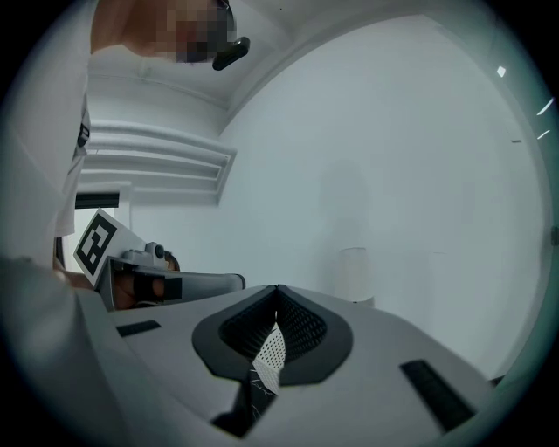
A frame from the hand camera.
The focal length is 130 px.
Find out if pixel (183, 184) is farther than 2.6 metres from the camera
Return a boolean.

false

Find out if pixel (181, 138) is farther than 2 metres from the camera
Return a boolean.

false

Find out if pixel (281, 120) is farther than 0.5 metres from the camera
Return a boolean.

true

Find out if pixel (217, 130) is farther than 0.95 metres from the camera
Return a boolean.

true

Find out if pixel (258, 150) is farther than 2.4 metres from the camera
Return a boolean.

false

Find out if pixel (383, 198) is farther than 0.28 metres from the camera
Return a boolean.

true

